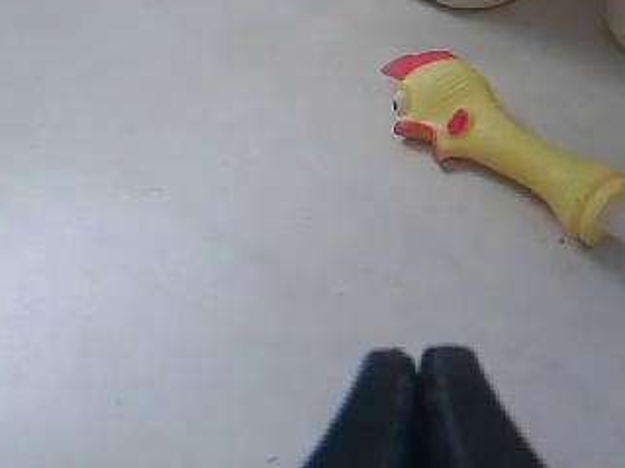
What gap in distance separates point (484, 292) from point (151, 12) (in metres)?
0.31

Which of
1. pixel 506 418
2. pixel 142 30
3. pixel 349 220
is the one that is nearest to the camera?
pixel 506 418

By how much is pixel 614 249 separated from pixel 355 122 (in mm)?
168

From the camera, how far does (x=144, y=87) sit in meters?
0.60

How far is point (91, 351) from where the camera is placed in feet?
1.57

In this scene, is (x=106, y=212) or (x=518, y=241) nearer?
(x=518, y=241)

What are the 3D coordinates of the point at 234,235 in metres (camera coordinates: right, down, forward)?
(-0.040, 0.001, 0.513)

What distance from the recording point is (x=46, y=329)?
0.49m

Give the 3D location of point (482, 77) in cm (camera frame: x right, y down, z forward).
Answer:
(9.5, -8.8, 53.2)

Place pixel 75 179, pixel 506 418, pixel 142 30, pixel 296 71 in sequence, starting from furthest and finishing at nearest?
pixel 142 30 > pixel 296 71 > pixel 75 179 > pixel 506 418

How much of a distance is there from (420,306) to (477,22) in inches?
8.82

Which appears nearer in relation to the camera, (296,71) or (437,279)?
(437,279)

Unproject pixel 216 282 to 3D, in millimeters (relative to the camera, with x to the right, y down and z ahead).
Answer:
(-47, 24, 494)

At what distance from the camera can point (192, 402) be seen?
45.3cm

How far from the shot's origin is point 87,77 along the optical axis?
610mm

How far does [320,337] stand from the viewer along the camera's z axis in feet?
1.53

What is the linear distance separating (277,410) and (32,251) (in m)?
0.17

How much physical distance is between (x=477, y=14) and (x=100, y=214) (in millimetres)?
265

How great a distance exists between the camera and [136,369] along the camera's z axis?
468 millimetres

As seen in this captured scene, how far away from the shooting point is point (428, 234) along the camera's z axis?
0.50 metres

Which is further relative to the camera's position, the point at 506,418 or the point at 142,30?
the point at 142,30

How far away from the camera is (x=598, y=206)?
0.46m

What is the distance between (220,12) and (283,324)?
10.04 inches
